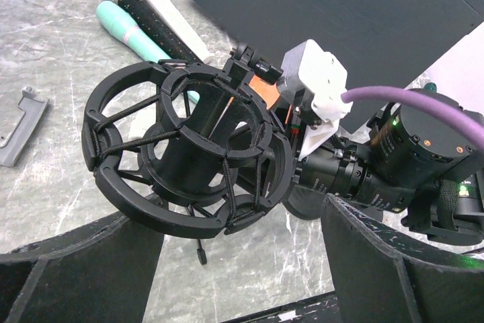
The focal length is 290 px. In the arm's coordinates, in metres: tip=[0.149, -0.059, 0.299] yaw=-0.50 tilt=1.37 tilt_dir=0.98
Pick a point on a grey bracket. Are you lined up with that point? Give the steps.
Grey bracket: at (3, 155)
Going straight down, the gripper lands at: (164, 264)
Error right in the picture ≈ -0.215 m
Error up in the picture ≈ 0.117 m
Picture right, in the arm's axes = (cos(yaw), sin(yaw)) = (cos(-0.50), sin(-0.50)) = (0.878, -0.479)
Picture up, in the arm's axes = (-sin(yaw), cos(yaw)) = (0.479, 0.878)
Move = error right × picture right + error up × picture up = -0.215 × (0.878, -0.479) + 0.117 × (0.479, 0.878) = (-0.133, 0.206) m
Target = tip + move = (0.149, -0.059) + (-0.133, 0.206) = (0.016, 0.147) m
Length of the move = √((-0.133)² + 0.206²) = 0.245 m
Lined up (within 0.02 m)? 0.245 ≥ 0.02, so no
